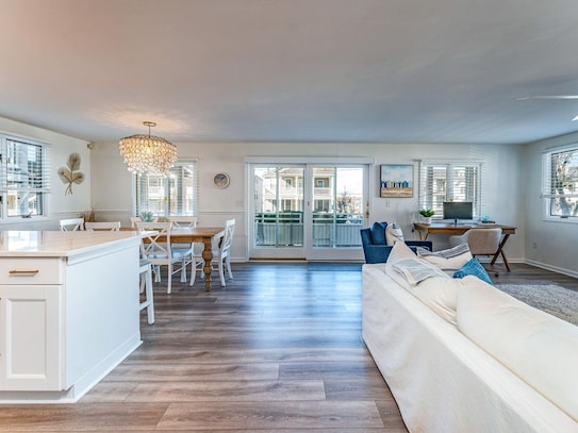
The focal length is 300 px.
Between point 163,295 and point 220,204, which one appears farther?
point 220,204

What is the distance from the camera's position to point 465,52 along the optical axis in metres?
2.09

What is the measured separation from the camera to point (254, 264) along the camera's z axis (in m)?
5.35

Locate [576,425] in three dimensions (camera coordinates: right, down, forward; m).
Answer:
(0.64, 0.46, 0.64)

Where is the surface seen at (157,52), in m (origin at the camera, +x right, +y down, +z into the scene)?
(-0.94, -1.18, 2.18)

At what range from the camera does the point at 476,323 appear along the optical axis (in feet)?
3.49

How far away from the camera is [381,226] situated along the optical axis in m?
3.53

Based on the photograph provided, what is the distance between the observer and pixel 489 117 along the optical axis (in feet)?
12.0

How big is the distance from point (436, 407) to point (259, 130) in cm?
401

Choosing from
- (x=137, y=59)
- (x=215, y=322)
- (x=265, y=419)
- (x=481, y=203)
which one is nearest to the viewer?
(x=265, y=419)

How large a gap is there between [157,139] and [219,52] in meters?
2.08

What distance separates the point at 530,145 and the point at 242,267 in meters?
5.61

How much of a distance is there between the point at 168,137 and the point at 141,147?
4.24 feet

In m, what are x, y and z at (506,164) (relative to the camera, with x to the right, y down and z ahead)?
(4.03, -0.97, 5.42)

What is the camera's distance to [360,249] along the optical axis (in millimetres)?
5608

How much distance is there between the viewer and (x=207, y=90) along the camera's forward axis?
2.90 meters

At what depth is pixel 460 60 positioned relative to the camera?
220 centimetres

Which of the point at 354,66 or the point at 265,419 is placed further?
the point at 354,66

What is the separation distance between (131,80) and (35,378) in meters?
2.29

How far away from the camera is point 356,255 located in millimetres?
5619

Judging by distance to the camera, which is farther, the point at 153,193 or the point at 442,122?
the point at 153,193

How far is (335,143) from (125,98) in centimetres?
342

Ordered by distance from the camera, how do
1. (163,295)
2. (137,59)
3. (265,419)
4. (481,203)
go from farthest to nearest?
(481,203)
(163,295)
(137,59)
(265,419)
